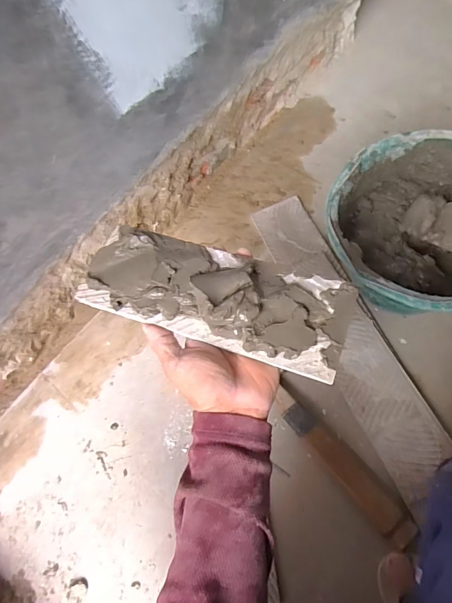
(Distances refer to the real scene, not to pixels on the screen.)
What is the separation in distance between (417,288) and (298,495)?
0.335 metres

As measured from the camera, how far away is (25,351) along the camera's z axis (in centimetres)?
65.6

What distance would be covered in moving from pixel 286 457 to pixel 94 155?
0.498m

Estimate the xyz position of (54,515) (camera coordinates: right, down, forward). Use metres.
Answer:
(-0.259, 0.323, 0.590)

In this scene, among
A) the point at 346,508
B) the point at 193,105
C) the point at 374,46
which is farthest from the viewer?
the point at 374,46

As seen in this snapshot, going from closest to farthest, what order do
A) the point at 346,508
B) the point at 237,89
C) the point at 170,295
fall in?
the point at 170,295 < the point at 346,508 < the point at 237,89

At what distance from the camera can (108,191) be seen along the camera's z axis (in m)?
0.578

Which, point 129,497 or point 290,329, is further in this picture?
point 129,497

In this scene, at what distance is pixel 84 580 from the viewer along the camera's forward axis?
546mm

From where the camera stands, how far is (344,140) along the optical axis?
0.787 m

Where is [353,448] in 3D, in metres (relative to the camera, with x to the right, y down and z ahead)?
(0.187, 0.216, 0.574)

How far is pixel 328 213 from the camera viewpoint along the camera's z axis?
52.8cm

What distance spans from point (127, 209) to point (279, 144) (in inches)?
14.12

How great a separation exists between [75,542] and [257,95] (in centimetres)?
82.0

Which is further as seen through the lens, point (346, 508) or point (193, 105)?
point (193, 105)

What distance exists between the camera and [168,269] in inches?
14.54

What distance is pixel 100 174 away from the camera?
21.44 inches

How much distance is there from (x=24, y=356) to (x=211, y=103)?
52.6 centimetres

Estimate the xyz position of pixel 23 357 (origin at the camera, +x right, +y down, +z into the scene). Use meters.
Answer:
(-0.342, 0.095, 0.660)

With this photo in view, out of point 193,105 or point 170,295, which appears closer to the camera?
point 170,295

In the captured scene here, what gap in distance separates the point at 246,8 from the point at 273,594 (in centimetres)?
81.1

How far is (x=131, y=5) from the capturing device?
0.437m

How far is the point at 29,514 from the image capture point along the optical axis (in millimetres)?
590
